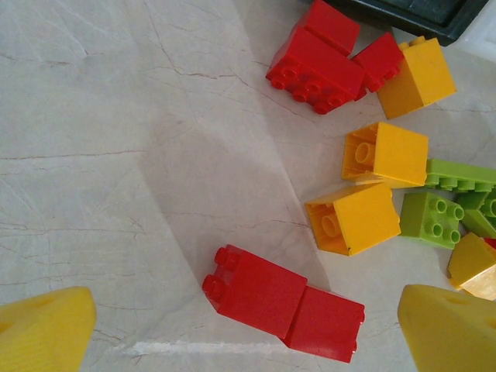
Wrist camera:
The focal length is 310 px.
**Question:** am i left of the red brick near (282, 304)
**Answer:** Yes

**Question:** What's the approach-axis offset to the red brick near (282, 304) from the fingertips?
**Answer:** 1.6 inches

